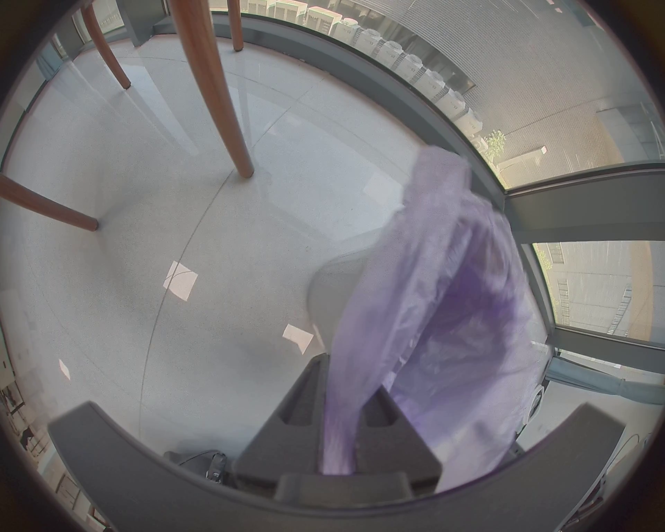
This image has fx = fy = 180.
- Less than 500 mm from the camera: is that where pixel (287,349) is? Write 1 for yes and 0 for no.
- 1
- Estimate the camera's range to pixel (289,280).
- It's about 309 mm away.
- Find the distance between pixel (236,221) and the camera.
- Close to 280 mm.
